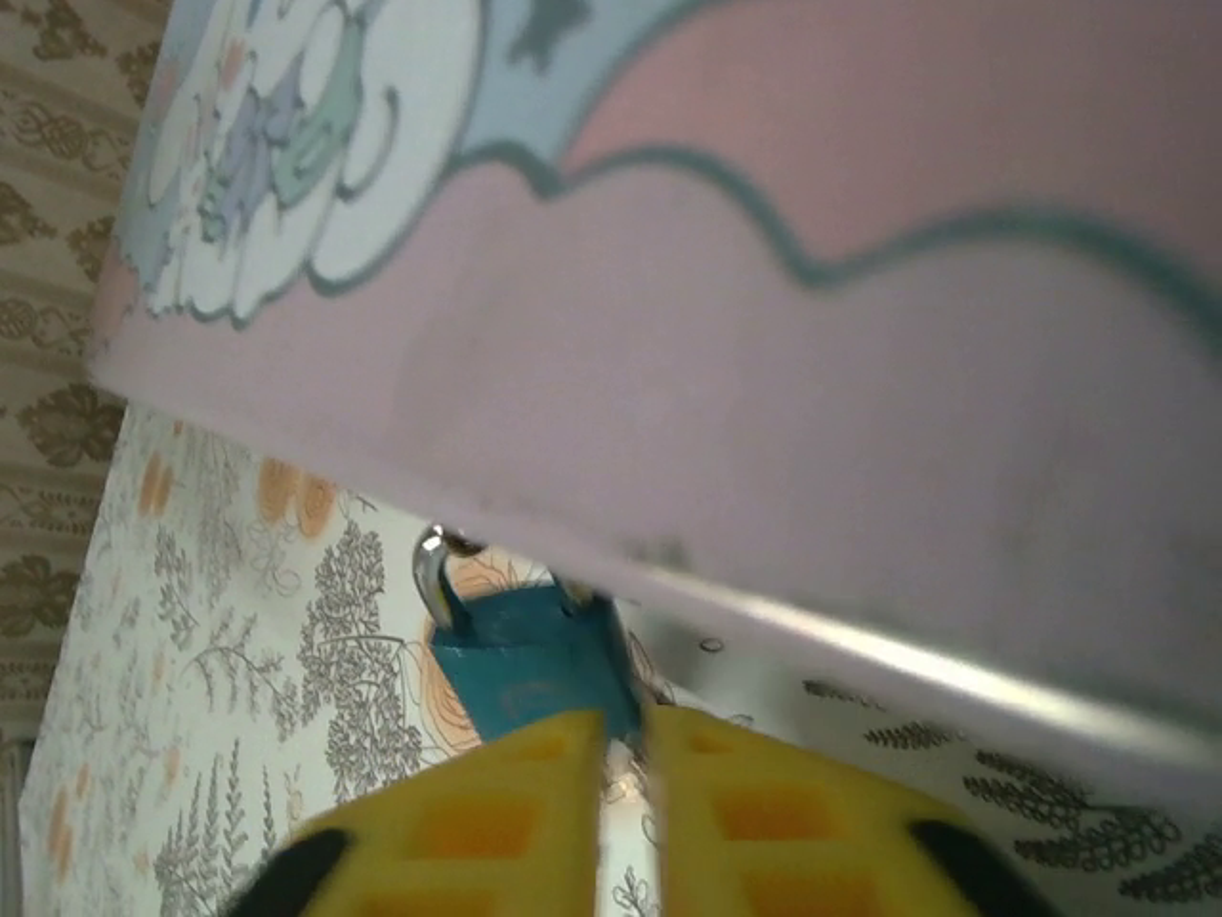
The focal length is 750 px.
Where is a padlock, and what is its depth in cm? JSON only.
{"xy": [531, 650], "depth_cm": 9.6}
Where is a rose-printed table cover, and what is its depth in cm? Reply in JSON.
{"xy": [249, 682], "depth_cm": 24.8}
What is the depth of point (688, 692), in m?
0.11
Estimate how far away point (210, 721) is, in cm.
26.9
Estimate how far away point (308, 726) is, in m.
0.21
